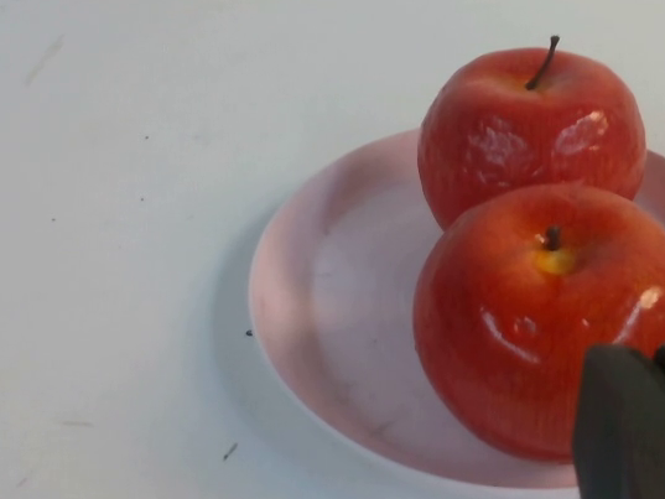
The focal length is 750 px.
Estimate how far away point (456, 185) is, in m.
0.25
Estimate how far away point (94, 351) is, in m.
0.29
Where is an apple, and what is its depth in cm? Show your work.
Location: (547, 271)
Edge pixels: (442, 399), (655, 221)
Apparent size = √((655 − 442)² + (399 − 221)²) = 278 px
Actual size ≈ 7.7 cm
Depth = focal length × actual size / apparent size = 750 × 7.7 / 278 = 20.8 cm
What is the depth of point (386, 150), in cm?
33.7
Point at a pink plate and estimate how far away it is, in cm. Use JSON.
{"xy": [341, 253], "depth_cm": 31.1}
